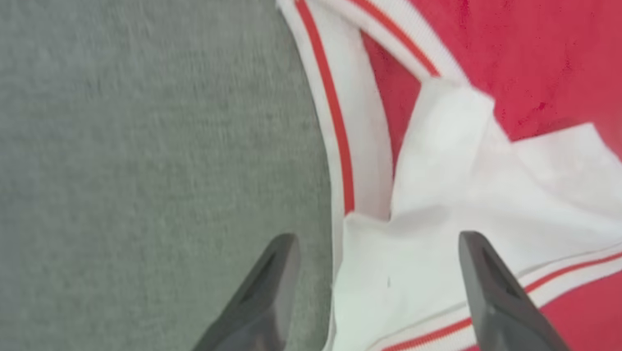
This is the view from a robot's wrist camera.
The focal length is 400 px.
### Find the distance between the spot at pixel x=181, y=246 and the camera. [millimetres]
144 millimetres

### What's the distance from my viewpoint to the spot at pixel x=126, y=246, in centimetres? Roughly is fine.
14 centimetres

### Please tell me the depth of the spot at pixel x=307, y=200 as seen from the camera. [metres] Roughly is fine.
0.15 metres

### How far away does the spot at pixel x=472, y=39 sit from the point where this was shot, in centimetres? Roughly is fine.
14 centimetres

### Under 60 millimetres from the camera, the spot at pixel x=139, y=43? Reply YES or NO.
NO

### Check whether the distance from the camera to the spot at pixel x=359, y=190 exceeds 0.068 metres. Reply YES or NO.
YES

